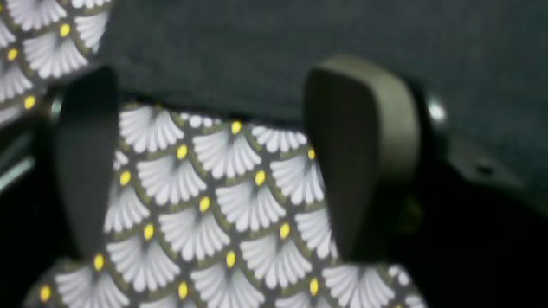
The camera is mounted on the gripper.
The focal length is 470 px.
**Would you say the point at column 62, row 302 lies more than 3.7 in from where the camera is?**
yes

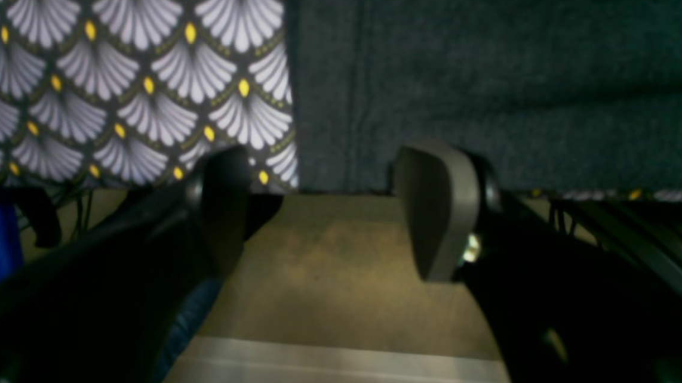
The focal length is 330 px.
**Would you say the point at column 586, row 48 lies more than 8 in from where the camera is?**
no

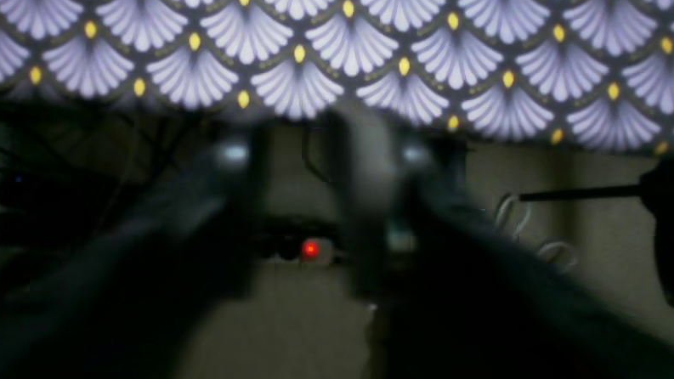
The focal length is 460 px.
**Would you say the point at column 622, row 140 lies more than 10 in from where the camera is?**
no

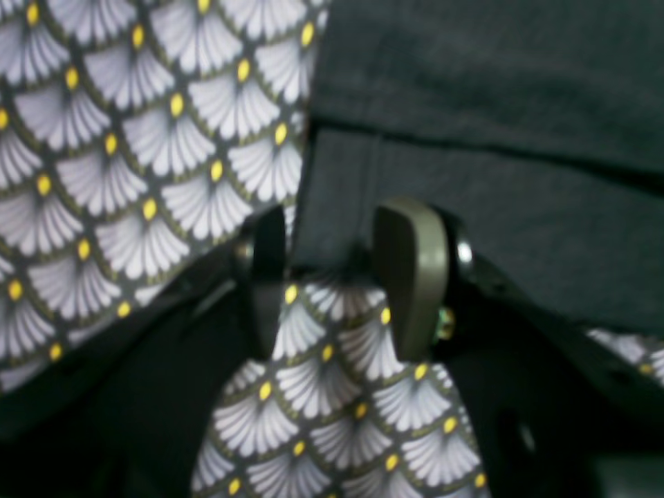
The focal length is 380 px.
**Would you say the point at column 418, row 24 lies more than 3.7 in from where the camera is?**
yes

